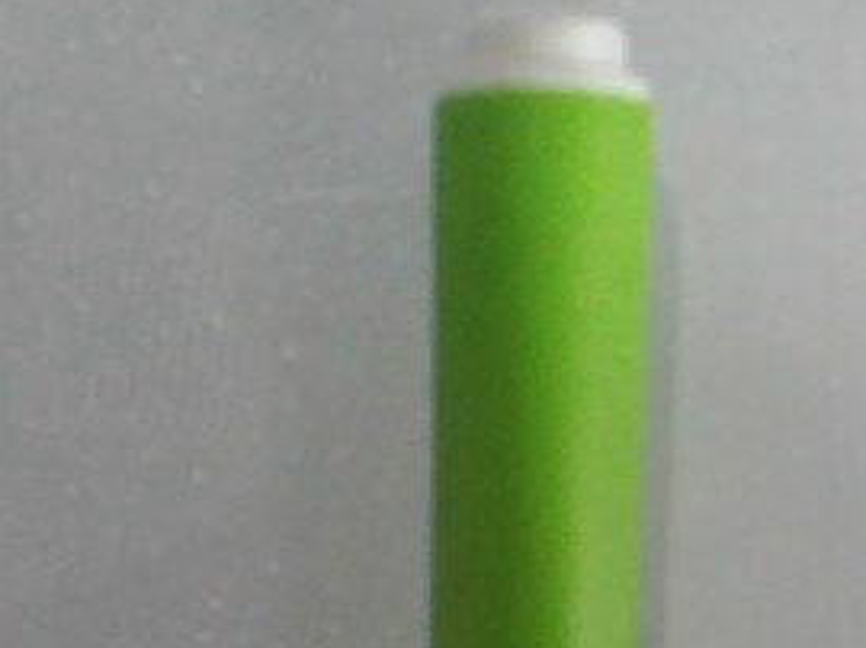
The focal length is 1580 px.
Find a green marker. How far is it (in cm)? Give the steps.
Location: (543, 165)
Opposite edges: (431, 643), (636, 645)
Span in pixels = √((636 − 431)² + (645 − 643)²) = 205 px
Physical span ≈ 1.4 cm
Depth = focal length × physical span ÷ span in pixels = 1580 × 1.4 ÷ 205 = 10.8 cm
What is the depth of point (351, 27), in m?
0.133
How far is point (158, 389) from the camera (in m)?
0.138
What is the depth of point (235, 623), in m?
0.141
